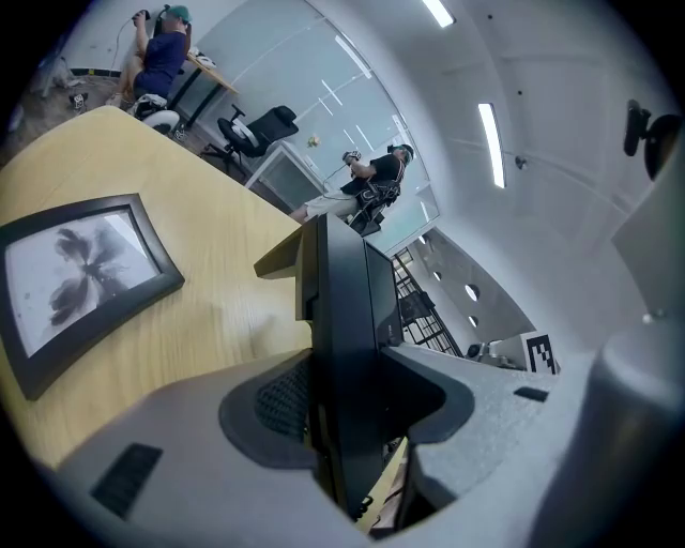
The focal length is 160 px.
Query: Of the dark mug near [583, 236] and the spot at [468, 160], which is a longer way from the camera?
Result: No dark mug in view
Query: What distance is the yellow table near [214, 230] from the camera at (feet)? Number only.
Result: 0.6
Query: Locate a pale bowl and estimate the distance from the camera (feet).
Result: No pale bowl in view
